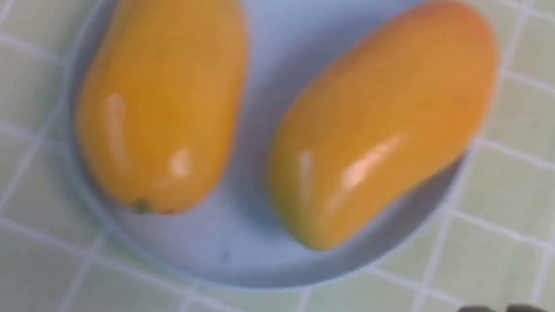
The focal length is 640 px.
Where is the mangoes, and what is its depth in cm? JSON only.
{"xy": [161, 85], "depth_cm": 26.1}
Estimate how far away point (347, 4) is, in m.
0.338
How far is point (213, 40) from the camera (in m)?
0.275
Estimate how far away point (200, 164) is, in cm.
26.2
